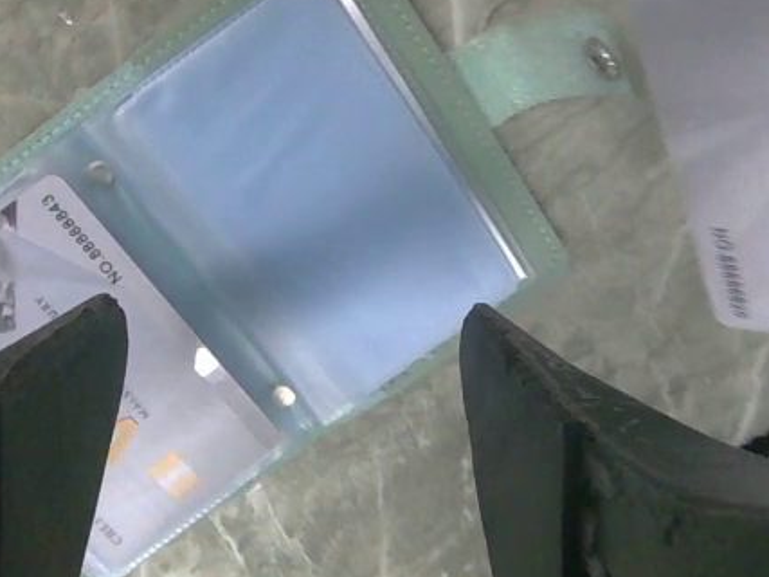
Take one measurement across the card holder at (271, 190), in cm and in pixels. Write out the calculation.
Physical size ≈ 9.9 cm
Opposite edges: (63, 112), (309, 440)
Size in the image = √((309 − 63)² + (440 − 112)²) = 410 px
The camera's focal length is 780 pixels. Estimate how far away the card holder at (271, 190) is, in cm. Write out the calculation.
Distance = focal length × physical size / size in the image = 780 × 9.9 / 410 = 18.8 cm
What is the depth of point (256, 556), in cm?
21.5
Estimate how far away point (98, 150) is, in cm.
17.0
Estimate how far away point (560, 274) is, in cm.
20.2
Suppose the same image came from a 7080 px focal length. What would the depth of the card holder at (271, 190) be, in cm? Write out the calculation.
Distance = focal length × physical size / size in the image = 7080 × 9.9 / 410 = 171.0 cm
